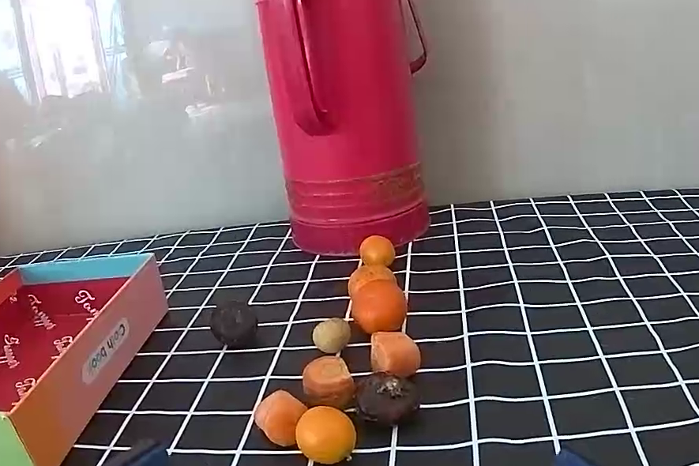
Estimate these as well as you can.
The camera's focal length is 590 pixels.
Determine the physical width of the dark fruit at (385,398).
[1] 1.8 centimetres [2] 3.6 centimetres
[2]
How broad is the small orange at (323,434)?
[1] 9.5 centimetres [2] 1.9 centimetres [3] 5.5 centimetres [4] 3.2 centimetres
[4]
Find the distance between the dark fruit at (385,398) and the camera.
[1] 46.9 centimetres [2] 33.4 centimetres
[2]
